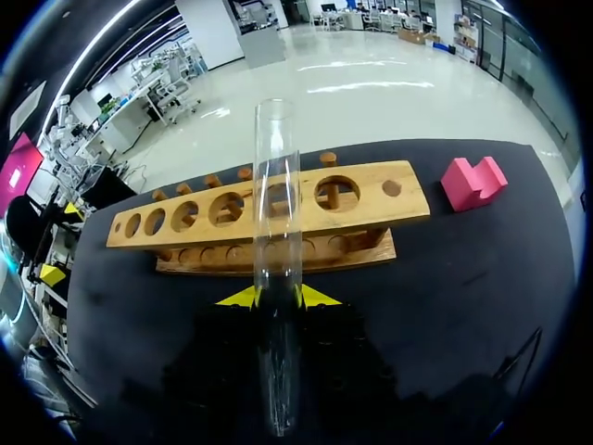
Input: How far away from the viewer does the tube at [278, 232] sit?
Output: 0.08 m
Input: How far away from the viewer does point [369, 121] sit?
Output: 1.43 m
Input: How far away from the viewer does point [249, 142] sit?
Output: 1.60 m
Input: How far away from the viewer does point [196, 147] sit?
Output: 1.78 m
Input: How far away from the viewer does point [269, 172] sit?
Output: 0.09 m
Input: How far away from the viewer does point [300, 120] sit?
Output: 1.60 m
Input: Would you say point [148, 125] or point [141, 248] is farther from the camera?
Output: point [148, 125]
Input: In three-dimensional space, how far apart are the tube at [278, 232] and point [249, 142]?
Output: 1.67 m
